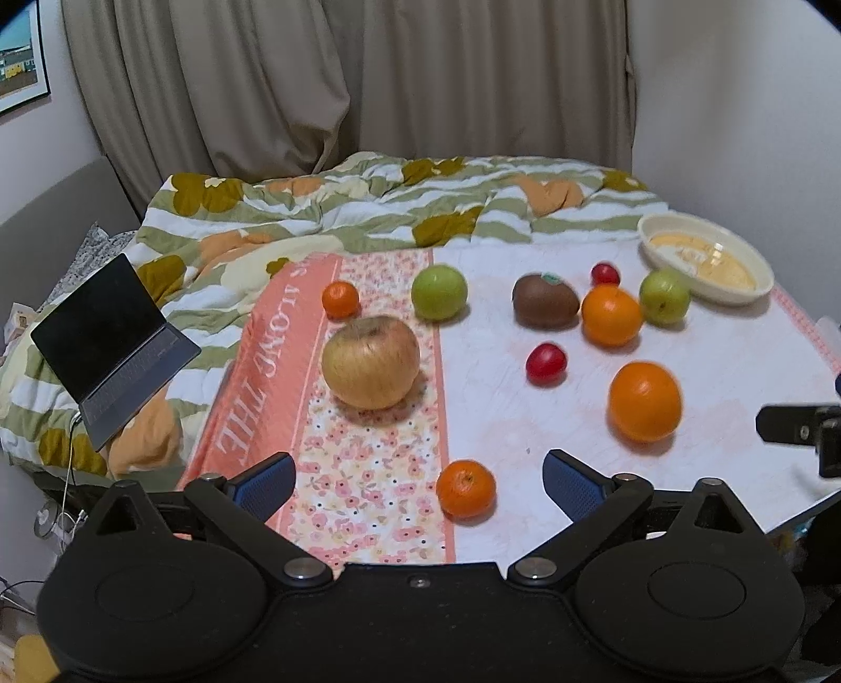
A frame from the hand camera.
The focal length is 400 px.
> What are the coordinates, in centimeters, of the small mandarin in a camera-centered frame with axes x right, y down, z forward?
2.5, 7.0, 21.9
